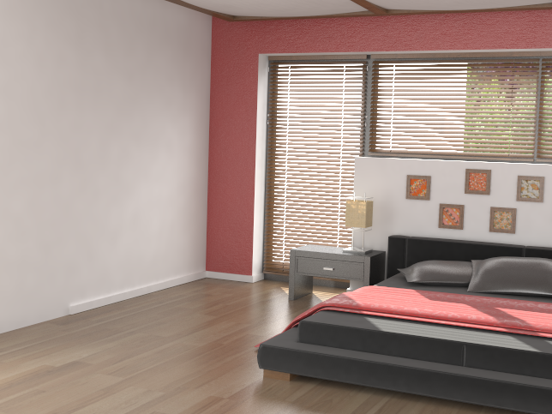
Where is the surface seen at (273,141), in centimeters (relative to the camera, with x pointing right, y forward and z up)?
(-3, 714, 62)

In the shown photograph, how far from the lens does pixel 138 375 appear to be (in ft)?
13.7

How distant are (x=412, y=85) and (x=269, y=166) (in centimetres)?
153

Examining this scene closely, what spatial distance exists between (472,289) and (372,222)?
1.39 meters

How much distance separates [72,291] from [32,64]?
1645mm

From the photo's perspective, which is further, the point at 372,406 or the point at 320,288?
the point at 320,288

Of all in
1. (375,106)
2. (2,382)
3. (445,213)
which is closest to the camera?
(2,382)

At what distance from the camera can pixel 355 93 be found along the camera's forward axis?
6725 mm

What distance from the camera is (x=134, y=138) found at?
614 centimetres

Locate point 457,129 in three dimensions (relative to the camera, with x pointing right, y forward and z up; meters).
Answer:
(1.52, 6.33, 0.65)

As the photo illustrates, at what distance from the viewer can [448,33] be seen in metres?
6.15

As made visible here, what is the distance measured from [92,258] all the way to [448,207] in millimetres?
2830

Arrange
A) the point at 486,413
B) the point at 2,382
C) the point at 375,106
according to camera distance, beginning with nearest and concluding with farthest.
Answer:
the point at 486,413, the point at 2,382, the point at 375,106

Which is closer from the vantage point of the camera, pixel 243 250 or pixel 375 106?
pixel 375 106

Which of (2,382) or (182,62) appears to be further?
(182,62)

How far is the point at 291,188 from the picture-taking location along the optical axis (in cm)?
706

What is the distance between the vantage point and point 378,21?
6400 mm

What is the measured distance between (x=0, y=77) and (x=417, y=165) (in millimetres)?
3247

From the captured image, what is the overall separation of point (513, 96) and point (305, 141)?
188cm

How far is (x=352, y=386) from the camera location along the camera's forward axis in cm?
408

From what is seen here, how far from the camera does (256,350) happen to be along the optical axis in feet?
15.6

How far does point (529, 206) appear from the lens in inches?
231

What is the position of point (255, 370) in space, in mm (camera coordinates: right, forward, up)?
(-113, 4318, -926)
